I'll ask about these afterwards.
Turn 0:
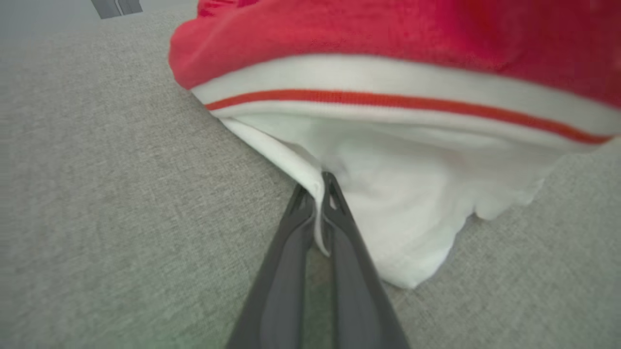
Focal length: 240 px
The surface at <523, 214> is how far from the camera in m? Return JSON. {"value_m": 0.108}
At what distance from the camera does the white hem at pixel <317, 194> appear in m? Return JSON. {"value_m": 0.087}
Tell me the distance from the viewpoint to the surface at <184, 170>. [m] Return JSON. {"value_m": 0.101}
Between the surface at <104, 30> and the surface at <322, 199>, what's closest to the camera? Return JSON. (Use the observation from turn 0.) {"value": "surface at <322, 199>"}
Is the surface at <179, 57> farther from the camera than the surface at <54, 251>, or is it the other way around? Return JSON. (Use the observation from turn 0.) {"value": "surface at <179, 57>"}
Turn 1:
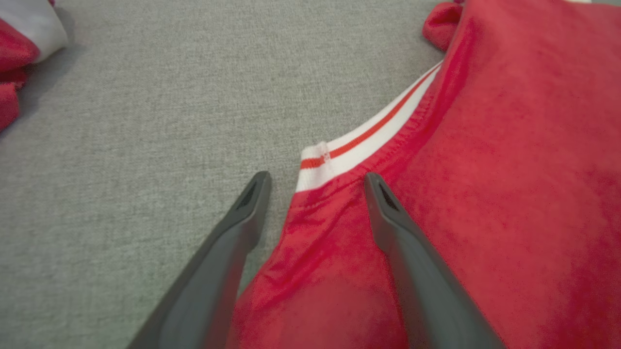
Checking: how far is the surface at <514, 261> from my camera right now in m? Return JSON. {"value_m": 0.086}
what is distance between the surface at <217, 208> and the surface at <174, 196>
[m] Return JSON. {"value_m": 0.018}
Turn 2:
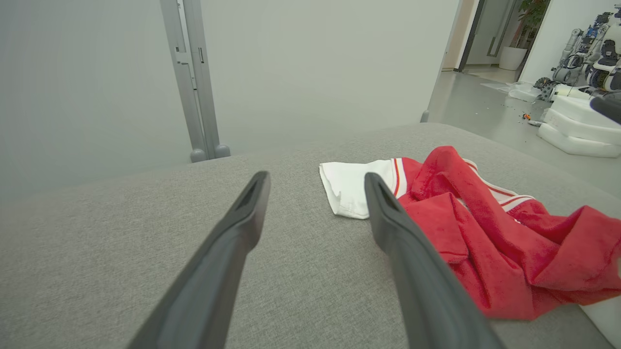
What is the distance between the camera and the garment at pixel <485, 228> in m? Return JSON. {"value_m": 0.211}
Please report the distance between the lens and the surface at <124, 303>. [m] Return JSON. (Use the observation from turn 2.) {"value_m": 0.174}
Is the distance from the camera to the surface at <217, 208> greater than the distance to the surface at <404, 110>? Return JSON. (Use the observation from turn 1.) {"value": false}
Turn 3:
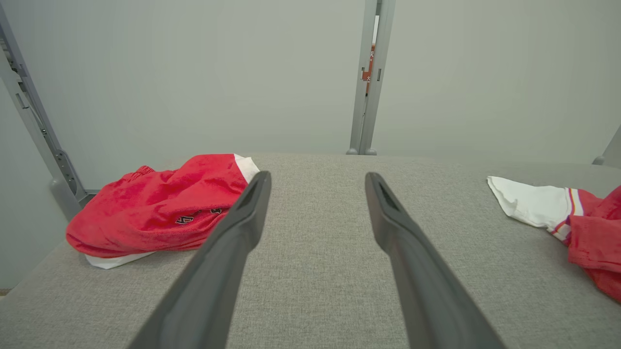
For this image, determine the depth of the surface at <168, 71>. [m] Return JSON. {"value_m": 0.665}
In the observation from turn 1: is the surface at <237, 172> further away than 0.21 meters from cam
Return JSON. {"value": false}
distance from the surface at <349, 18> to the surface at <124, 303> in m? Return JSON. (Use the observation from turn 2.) {"value_m": 0.800}
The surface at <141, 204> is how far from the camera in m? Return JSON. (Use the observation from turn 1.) {"value_m": 0.092}
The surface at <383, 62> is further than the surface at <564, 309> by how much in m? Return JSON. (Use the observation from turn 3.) {"value_m": 0.478}
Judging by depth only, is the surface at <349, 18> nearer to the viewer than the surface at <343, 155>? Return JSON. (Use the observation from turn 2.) {"value": false}
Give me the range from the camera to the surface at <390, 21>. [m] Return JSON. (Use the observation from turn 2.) {"value_m": 0.773}
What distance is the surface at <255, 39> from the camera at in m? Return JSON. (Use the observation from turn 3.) {"value_m": 0.637}
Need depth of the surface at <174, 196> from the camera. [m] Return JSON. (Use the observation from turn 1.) {"value_m": 0.094}
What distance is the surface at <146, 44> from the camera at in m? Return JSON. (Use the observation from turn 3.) {"value_m": 0.630}
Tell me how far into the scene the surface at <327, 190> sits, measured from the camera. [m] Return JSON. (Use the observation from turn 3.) {"value_m": 0.347}
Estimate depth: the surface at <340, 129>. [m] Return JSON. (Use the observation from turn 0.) {"value_m": 0.090}
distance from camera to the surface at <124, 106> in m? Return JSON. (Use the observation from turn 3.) {"value_m": 0.707}
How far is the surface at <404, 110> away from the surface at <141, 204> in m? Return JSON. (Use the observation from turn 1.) {"value_m": 0.124}
